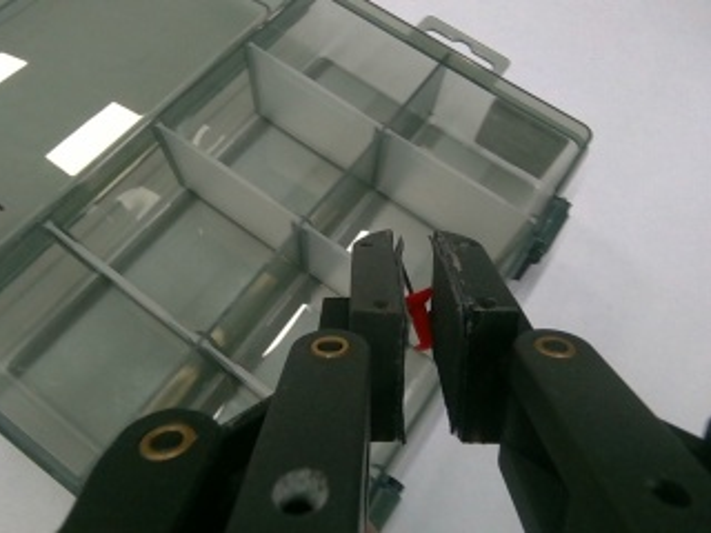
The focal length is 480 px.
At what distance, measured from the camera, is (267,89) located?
20.2 centimetres

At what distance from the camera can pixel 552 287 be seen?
0.665 feet

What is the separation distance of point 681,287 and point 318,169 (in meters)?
0.168

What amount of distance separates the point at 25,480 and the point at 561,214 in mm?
207

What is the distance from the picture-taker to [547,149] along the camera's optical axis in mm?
200

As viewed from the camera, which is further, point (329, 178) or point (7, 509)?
point (329, 178)

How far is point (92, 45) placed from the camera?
229 mm

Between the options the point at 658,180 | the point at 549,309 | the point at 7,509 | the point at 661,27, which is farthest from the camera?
the point at 661,27

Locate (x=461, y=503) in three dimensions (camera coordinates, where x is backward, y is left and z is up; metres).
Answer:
(-0.169, -0.037, -0.084)

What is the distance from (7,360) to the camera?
17.4 cm

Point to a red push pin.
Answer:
(421,318)

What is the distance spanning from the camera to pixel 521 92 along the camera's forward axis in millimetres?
186

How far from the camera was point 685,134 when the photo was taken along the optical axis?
0.240m

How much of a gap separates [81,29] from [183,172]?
4.28 inches

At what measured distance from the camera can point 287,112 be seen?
0.206 m

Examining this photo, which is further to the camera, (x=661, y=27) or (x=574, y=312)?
(x=661, y=27)

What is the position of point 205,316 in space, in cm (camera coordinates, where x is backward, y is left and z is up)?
(-18.5, 5.7, -1.9)

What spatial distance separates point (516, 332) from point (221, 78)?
0.503 ft
